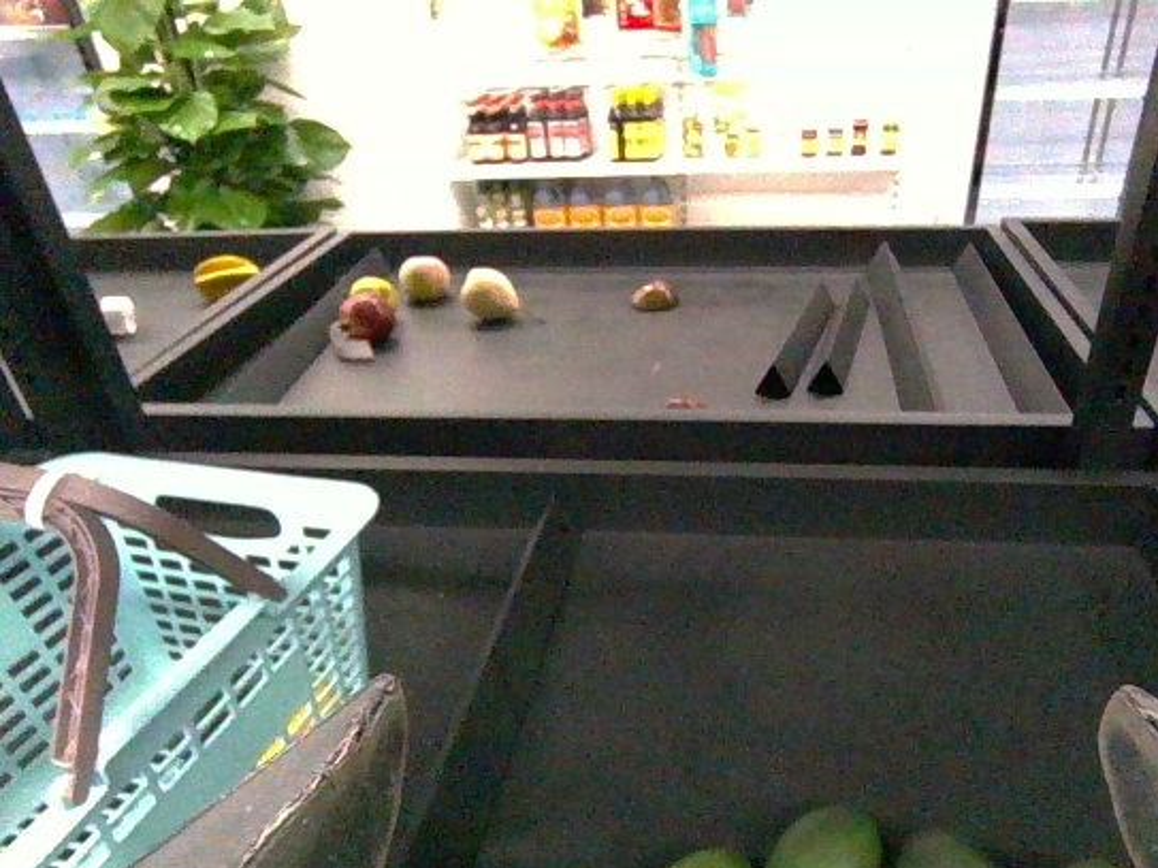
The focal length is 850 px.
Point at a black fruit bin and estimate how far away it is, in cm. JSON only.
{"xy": [813, 346], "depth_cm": 121.3}
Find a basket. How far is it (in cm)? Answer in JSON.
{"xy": [224, 672], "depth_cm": 42.3}
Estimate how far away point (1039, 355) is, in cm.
112.0
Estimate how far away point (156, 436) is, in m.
0.946
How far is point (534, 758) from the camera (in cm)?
60.6
